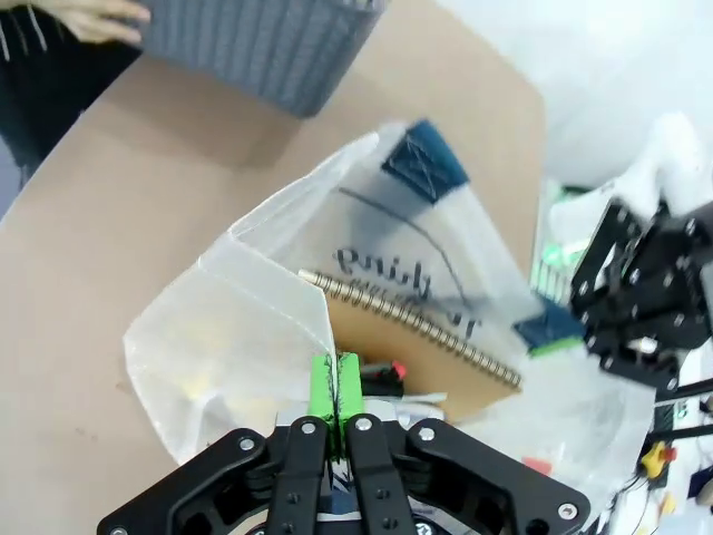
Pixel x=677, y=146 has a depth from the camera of 23.5 in.
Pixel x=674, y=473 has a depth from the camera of 33.3 in.
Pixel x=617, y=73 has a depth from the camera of 46.1 in.
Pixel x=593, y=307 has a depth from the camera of 8.3 in.
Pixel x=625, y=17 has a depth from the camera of 37.7 in.
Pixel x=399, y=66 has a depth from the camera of 21.7 in.
